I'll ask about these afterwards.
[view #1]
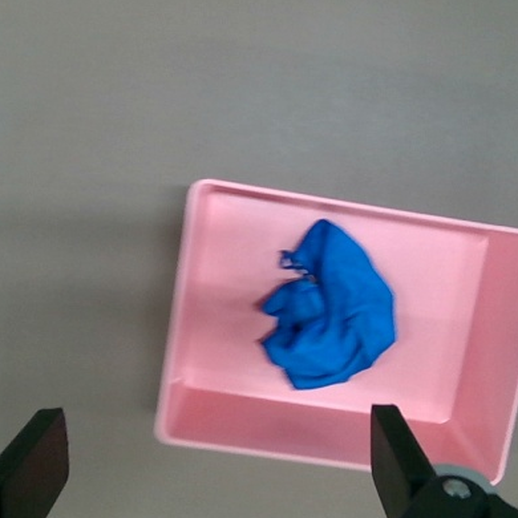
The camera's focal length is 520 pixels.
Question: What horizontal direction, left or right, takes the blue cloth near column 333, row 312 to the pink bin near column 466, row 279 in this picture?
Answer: Right.

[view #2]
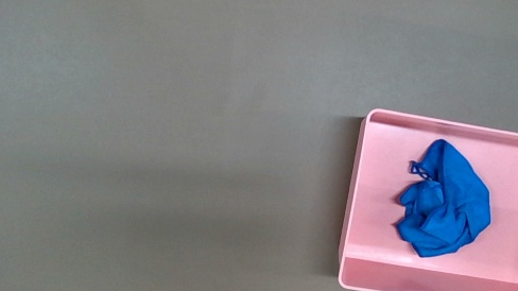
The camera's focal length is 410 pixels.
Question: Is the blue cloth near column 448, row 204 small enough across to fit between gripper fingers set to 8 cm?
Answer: No.

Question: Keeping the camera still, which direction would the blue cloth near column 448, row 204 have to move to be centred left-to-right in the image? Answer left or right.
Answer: Left.

